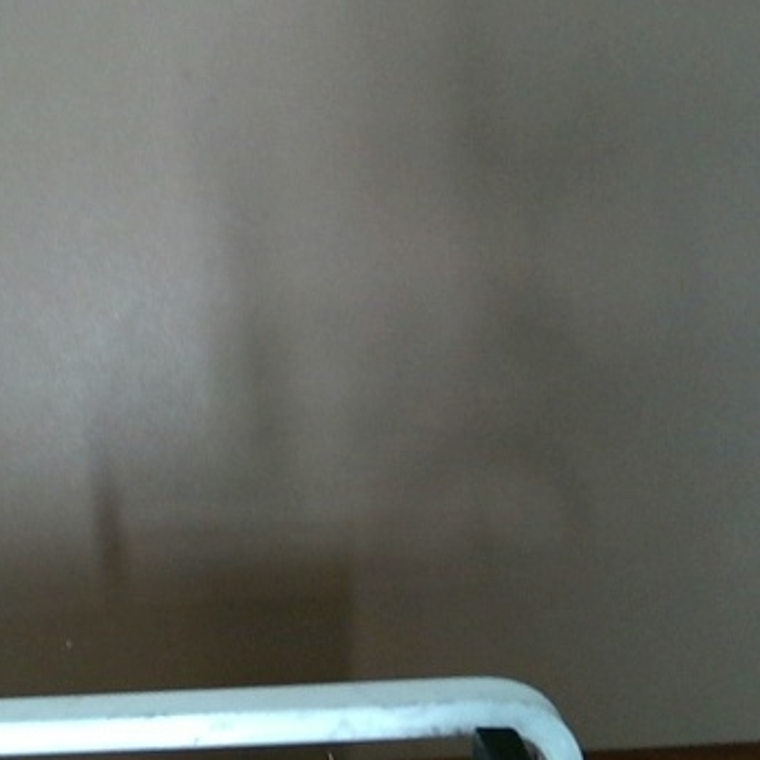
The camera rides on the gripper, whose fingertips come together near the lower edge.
Q: I want to know the distance between the gripper fingertips and the white U-shaped handle seen at 365,712.
Options: 0.3 inches | 1.3 inches | 0.6 inches | 0.2 inches
A: 1.3 inches
